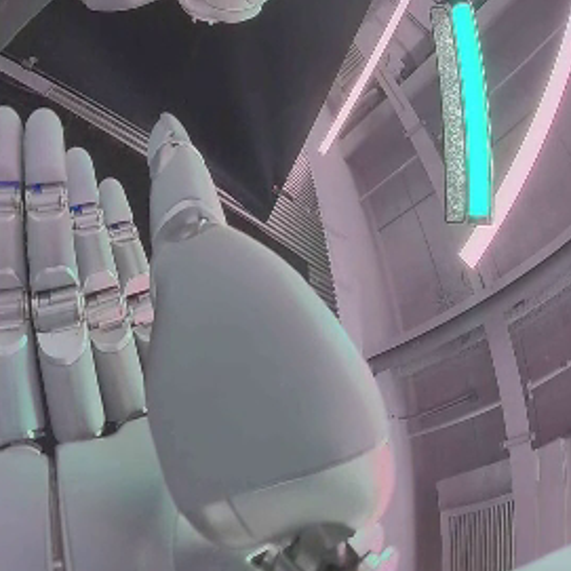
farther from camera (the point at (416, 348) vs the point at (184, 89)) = The point at (416, 348)
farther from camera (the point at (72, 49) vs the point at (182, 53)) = The point at (182, 53)
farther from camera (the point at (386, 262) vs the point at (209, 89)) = The point at (386, 262)
